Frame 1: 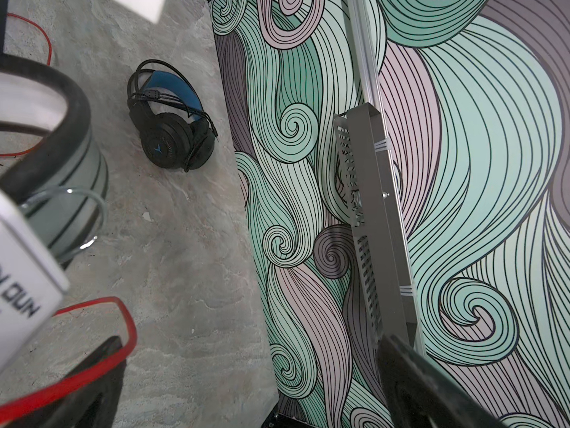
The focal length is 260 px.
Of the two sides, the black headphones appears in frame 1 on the left.
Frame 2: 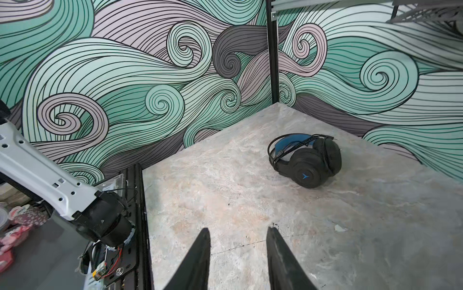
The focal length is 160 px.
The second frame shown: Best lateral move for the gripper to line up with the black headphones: right.
